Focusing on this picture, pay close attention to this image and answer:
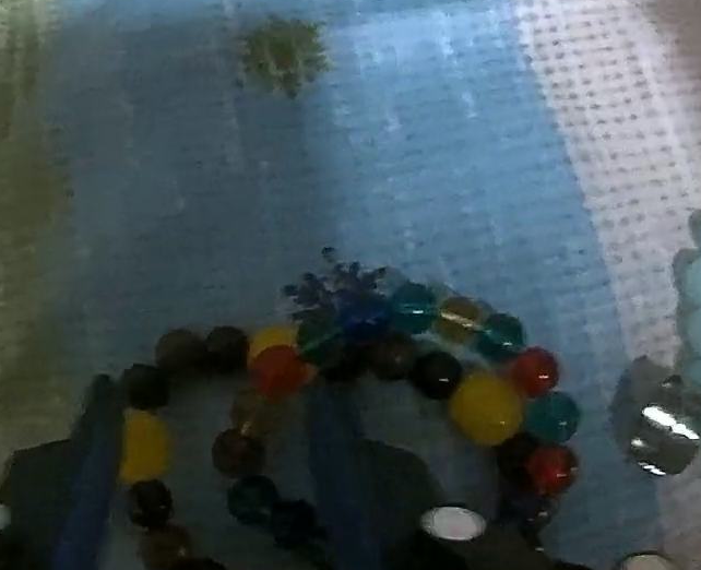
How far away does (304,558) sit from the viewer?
0.12 metres

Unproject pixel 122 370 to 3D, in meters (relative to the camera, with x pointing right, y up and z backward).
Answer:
(-0.043, -0.017, -0.124)

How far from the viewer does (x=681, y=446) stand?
0.13 m

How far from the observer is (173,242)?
0.13 m

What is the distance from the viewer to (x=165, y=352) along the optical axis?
0.408ft

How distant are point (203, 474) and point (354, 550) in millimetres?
47

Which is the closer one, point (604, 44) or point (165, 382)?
point (165, 382)

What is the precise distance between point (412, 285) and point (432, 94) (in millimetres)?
45

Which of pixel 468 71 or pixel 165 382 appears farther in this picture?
pixel 468 71

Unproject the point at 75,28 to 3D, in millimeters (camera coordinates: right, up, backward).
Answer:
(-65, 62, -144)

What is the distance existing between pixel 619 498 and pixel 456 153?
79 mm

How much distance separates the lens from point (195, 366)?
0.409 feet

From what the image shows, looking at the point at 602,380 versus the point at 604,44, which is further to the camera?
the point at 604,44

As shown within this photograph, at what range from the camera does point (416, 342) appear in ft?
0.42

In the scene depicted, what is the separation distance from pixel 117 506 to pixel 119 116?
0.272 feet

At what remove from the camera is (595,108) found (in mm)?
146

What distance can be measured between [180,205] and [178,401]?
40mm

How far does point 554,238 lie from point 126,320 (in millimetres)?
89

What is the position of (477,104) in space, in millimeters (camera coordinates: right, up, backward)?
(29, 39, -144)

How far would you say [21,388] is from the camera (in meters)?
0.12

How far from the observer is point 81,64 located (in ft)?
0.46
